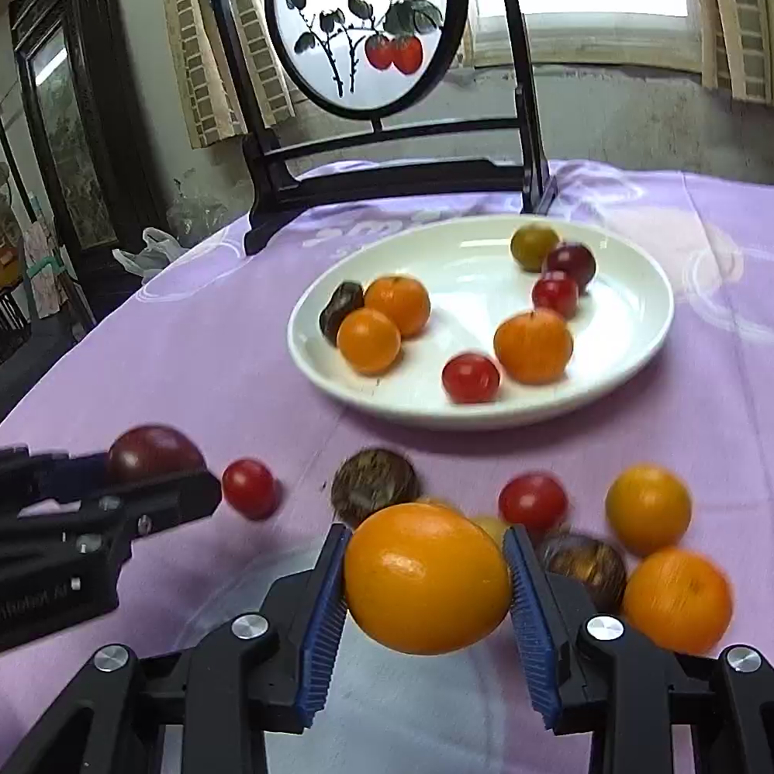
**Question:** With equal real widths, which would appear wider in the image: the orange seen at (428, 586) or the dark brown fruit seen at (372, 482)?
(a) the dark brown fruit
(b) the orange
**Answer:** b

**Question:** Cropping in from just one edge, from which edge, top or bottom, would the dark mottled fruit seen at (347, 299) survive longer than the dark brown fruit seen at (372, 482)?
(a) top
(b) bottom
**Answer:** b

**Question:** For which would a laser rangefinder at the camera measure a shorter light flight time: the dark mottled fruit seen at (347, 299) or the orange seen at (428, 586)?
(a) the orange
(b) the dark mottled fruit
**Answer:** a

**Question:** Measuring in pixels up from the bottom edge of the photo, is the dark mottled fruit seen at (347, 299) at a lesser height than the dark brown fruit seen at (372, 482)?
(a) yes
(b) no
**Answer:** b

